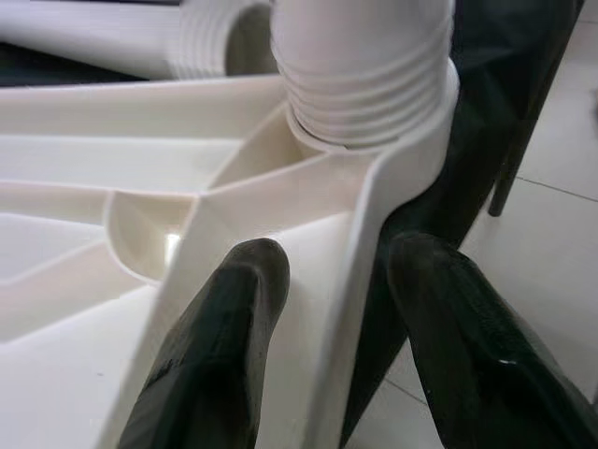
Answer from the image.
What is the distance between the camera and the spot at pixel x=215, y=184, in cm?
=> 12.5
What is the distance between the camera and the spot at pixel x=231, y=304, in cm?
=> 6.9
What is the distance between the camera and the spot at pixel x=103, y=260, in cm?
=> 13.0
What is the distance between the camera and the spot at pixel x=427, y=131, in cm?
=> 11.4
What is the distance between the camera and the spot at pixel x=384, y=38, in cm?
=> 9.0
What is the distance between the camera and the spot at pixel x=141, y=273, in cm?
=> 12.8
